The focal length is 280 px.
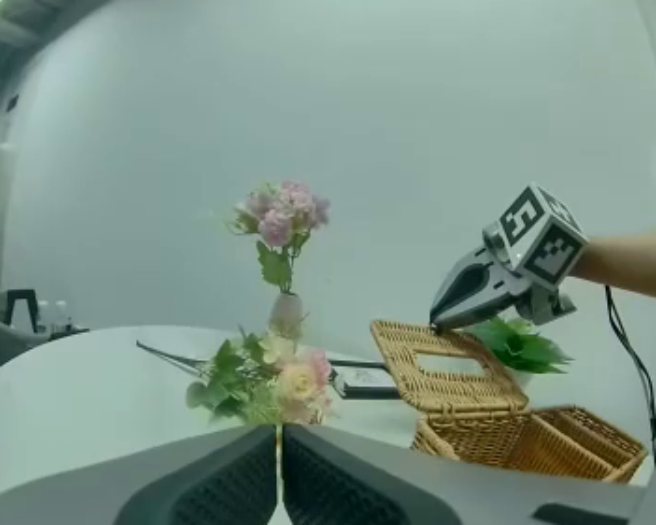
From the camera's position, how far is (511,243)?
0.941ft

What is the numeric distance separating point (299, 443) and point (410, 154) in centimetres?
63.7

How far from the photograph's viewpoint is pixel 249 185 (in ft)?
2.320

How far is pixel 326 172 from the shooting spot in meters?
0.657

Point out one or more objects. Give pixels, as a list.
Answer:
- box (533, 441)

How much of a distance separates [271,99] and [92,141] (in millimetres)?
863

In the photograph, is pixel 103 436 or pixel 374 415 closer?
pixel 103 436

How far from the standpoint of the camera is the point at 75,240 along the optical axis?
2.959 ft

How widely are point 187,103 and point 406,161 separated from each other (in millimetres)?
698

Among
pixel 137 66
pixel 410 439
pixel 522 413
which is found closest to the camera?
pixel 522 413

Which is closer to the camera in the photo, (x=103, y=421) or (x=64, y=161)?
(x=103, y=421)

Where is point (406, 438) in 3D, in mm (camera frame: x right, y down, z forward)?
(111, 230, 335)

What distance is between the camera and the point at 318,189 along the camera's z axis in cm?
65.9

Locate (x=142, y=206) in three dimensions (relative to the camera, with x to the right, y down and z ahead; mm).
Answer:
(-602, -198, 807)

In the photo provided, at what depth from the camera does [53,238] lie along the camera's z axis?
3.142 ft

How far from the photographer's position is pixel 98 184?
88.0cm

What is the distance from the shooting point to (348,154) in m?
0.647

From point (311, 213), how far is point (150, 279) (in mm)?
675
